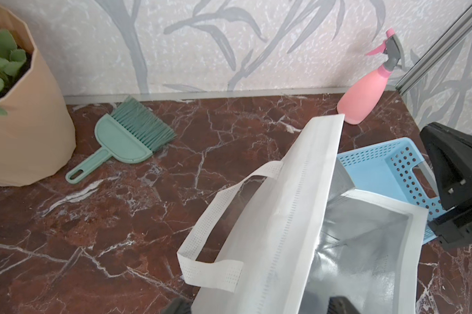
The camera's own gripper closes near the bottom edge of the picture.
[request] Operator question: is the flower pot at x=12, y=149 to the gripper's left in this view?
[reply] yes
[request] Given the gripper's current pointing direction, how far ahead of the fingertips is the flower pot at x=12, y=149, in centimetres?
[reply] around 22.6 centimetres
